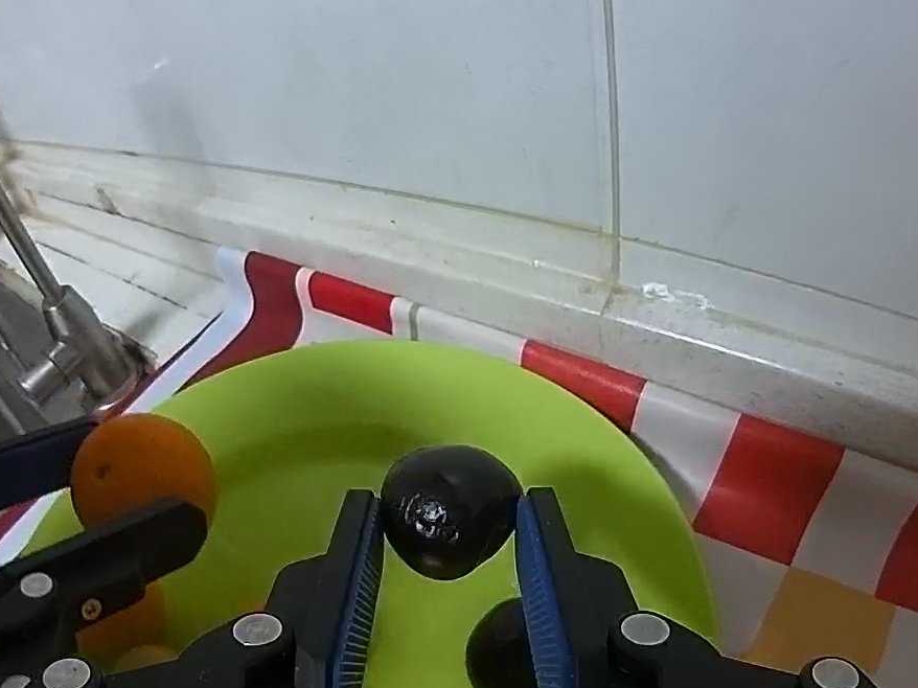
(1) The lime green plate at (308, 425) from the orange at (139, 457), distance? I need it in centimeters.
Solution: 7.7 cm
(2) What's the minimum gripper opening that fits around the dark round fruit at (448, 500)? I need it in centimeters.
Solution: 2.5 cm
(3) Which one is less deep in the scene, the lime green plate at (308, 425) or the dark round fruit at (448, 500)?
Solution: the dark round fruit
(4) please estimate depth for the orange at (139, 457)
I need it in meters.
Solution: 0.146 m
